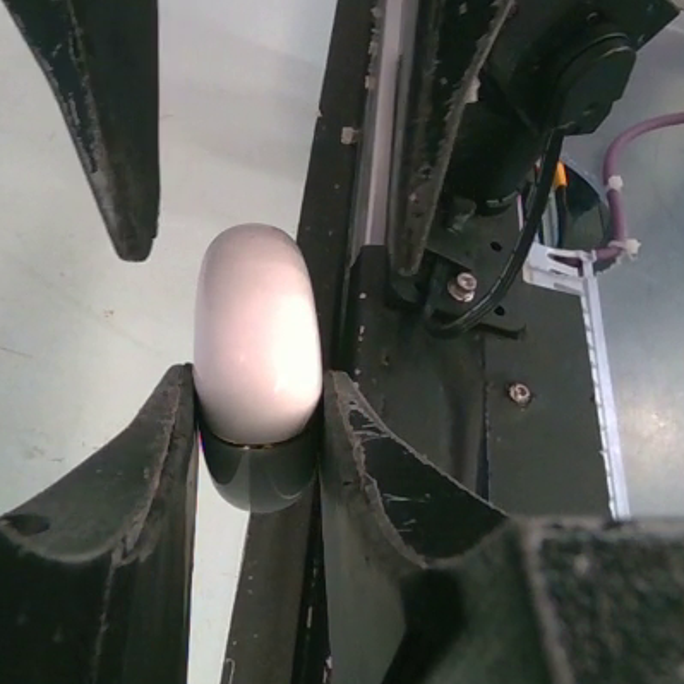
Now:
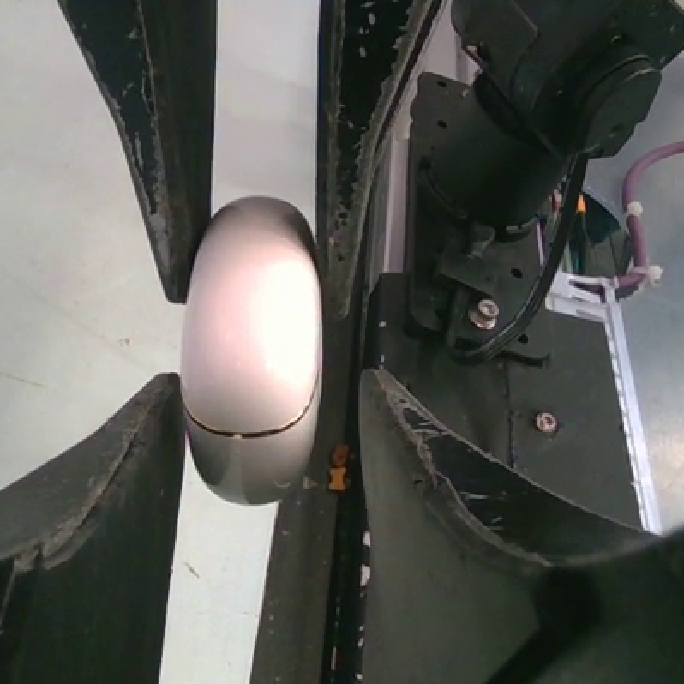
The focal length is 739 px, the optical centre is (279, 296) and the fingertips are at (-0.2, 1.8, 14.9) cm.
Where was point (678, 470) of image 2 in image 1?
[646, 439]
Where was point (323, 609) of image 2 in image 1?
[300, 570]
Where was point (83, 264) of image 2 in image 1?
[69, 236]
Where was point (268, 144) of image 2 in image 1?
[257, 118]
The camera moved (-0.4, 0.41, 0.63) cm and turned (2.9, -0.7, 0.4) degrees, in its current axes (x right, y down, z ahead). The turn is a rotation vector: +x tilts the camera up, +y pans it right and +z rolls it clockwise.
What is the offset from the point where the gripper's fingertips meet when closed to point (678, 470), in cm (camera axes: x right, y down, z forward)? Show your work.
Match in image 1: (646, 439)
Lens distortion: small, but the parallax is too slight for a reliable depth
Depth by eye ≈ 32.7 cm
Right of the camera ≈ 17.8 cm
Down from the camera ≈ 7.8 cm
From the fingertips = (right, down, depth) - fingertips = (17.8, 7.8, 32.7) - (-0.2, 1.8, 14.9) = (18.0, 6.0, 17.8) cm
Would the fingertips close on that exact spot? no
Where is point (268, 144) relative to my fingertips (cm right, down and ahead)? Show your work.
Match in image 1: (257, 118)
Lens distortion: small, but the parallax is too slight for a reliable depth
Depth by eye ≈ 39.0 cm
Right of the camera = (x - centre x) × depth / focal length = (268 - 279) × 39.0 / 739 = -0.6 cm
Down from the camera = (y - centre y) × depth / focal length = (144 - 296) × 39.0 / 739 = -8.0 cm
From the fingertips = (right, down, depth) - fingertips = (-0.6, -8.0, 39.0) - (-0.2, 1.8, 14.9) = (-0.4, -9.8, 24.1) cm
Would the fingertips close on that exact spot? no
